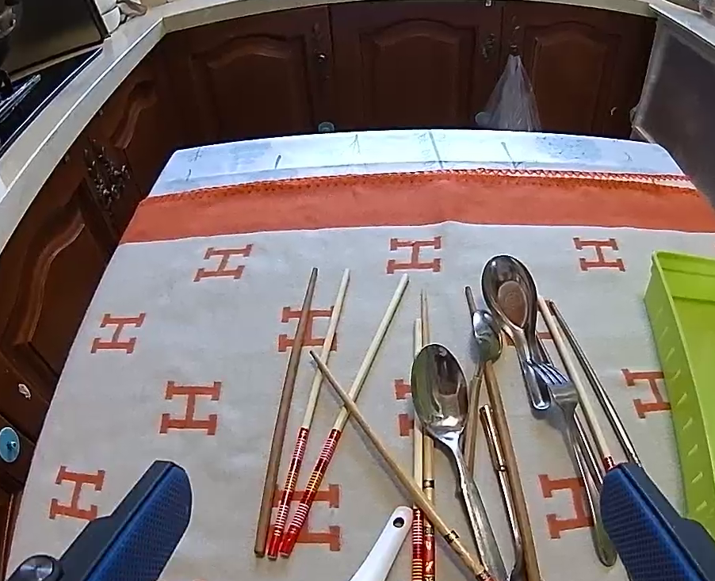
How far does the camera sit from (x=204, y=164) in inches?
22.62

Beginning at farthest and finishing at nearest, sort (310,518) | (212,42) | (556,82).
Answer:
(556,82) > (212,42) > (310,518)

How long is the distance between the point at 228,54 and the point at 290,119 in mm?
210

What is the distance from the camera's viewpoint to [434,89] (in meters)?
1.024

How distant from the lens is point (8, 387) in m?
0.417

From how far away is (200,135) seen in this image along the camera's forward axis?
105.9cm

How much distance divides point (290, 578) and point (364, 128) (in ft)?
3.283

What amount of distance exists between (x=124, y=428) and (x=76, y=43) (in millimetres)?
866

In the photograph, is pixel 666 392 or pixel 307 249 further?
pixel 307 249

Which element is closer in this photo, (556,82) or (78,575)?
(78,575)

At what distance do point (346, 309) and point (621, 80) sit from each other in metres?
1.033

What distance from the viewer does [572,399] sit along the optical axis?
0.971ft

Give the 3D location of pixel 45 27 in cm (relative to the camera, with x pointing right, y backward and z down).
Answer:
(-63.9, -73.7, -54.6)

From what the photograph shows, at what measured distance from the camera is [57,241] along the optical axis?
545 mm

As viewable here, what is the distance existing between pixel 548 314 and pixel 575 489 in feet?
0.474

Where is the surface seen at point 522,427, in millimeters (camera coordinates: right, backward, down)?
(111, -307, 92)

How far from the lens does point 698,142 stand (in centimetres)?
78.4

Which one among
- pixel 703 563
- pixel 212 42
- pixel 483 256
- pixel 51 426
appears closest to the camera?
pixel 703 563

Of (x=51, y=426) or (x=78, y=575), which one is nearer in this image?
(x=78, y=575)

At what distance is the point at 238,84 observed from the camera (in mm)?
982

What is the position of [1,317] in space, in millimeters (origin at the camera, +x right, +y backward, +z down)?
(-381, -419, 20)

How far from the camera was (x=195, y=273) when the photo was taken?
1.421 feet

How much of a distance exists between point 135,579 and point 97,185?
697 mm
